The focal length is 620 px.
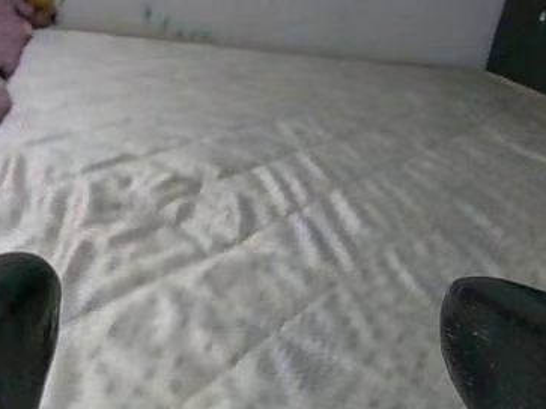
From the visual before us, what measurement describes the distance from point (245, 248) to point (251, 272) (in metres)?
0.041

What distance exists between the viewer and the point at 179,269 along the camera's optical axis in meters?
0.459

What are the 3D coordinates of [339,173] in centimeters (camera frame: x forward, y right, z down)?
(72.2, 7.5, -3.4)

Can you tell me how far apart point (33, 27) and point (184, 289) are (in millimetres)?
1020

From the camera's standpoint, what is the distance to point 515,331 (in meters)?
0.084

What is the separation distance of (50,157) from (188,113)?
0.853ft

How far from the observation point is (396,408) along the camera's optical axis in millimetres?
350

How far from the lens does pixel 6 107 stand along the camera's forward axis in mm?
741

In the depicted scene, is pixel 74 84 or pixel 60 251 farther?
pixel 74 84

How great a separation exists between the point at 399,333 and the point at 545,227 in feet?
1.062

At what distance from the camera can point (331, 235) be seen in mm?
559

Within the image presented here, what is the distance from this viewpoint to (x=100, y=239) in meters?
0.484

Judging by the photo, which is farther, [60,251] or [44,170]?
[44,170]

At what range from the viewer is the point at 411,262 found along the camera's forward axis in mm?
535

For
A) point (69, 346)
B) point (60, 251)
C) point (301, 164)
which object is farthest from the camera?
point (301, 164)

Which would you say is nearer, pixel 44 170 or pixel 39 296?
pixel 39 296

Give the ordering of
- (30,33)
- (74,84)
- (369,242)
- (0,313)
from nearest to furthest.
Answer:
(0,313)
(369,242)
(74,84)
(30,33)

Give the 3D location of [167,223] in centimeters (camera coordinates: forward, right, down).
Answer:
(53.0, -9.2, 1.7)

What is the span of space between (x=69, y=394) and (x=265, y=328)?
13.8 centimetres

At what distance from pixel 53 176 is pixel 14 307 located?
1.773ft

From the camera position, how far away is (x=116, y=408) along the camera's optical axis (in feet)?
1.023

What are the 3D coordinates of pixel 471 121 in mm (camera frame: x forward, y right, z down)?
(1089, 334, -139)

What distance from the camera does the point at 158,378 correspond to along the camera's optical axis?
340 millimetres
